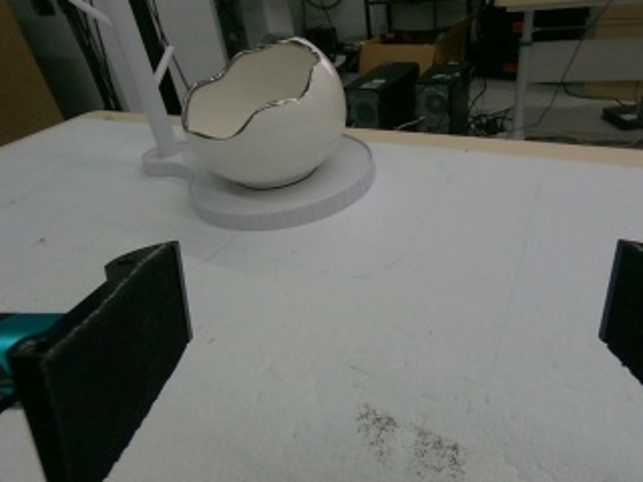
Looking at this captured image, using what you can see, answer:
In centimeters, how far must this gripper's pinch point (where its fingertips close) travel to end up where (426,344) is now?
12.9

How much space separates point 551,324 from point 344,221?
0.164m

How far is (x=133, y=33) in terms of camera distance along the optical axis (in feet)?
1.330

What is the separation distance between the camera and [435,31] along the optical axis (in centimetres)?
265.0

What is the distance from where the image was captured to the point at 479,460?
17.2 centimetres

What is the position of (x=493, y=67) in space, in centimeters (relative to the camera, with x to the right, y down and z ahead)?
(111.2, -112.3, 274.7)

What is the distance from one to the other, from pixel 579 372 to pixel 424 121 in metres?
1.730

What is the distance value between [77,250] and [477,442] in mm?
324

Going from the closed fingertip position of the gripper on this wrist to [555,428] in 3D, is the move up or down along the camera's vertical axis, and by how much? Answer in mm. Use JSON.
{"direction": "down", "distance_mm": 73}

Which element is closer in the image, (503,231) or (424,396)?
(424,396)

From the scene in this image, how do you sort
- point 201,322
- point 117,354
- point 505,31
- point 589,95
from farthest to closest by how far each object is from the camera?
point 505,31 → point 589,95 → point 201,322 → point 117,354

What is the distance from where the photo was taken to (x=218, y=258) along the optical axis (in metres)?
0.320

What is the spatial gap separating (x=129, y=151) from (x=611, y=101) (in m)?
2.336

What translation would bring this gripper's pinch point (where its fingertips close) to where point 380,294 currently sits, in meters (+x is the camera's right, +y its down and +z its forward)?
(0.020, 0.026, 0.150)

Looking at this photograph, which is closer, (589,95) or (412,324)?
(412,324)

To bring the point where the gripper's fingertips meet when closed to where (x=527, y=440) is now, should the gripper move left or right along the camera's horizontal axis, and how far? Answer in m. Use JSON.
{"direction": "right", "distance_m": 0.070}

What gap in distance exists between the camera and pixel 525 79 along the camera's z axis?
5.334 feet

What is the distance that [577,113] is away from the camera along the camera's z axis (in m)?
2.043

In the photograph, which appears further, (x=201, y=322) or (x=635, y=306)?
(x=201, y=322)

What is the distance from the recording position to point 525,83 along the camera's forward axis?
1.633 metres

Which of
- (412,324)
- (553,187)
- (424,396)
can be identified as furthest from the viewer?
(553,187)

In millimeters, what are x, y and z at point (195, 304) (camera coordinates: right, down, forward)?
(-78, 40, 280)

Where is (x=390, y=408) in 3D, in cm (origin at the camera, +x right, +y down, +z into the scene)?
(3.2, 7.7, 19.8)

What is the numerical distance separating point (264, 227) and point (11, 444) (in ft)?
0.636

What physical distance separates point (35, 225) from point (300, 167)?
0.251 m

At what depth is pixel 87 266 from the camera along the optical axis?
337 millimetres

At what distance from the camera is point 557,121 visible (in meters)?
2.005
